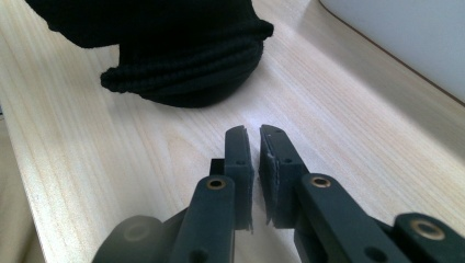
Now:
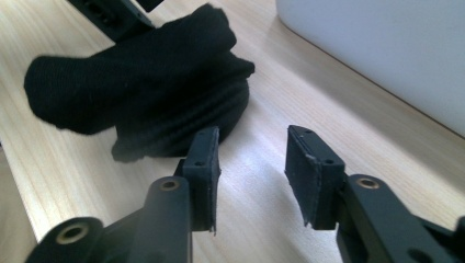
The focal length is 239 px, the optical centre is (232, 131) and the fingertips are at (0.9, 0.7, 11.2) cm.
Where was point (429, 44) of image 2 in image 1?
out of view
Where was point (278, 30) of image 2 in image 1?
[314, 10]
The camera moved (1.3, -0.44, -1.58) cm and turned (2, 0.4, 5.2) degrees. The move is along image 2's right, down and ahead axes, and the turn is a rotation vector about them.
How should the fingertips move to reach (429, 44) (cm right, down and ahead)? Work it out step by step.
Same point in image 1: out of view, so can't triangulate
Depth ≈ 10.9 cm
Right of the camera = (x - centre x) * depth / focal length = (429 - 232) * 10.9 / 239 = 9.0 cm
Down from the camera = (y - centre y) * depth / focal length = (44 - 131) * 10.9 / 239 = -4.0 cm
From the fingertips = (right, down, depth) - fingertips = (9.0, -4.0, 10.9) - (0.9, 0.7, 11.2) = (8.1, -4.7, -0.3) cm
Would closing now pinch that exact spot? no
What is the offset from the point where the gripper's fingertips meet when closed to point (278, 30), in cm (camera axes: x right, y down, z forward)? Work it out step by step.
Same point in image 1: (314, 10)
Lens distortion: small
Without the rotation = (314, 10) rotated by (-2, -0.4, -5.2) degrees = (300, 14)
Parallax in x = 300 - 278 = 22 px
Pixels from centre = 300 - 232 = 68 px
Depth = (focal length * move right - pixels from centre * move ahead) / parallax = (239 * 1.3 - 68 * (-1.58)) / 22 = (310.7 - (-107.44)) / 22 = 418.14 / 22 = 19.0 cm
Right of the camera = (x - centre x) * depth / focal length = (278 - 232) * 19.0 / 239 = 3.7 cm
Down from the camera = (y - centre y) * depth / focal length = (30 - 131) * 19.0 / 239 = -8.0 cm
From the fingertips = (right, down, depth) - fingertips = (3.7, -8.0, 19.0) - (0.9, 0.7, 11.2) = (2.8, -8.7, 7.8) cm
Would closing now pinch that exact spot? no
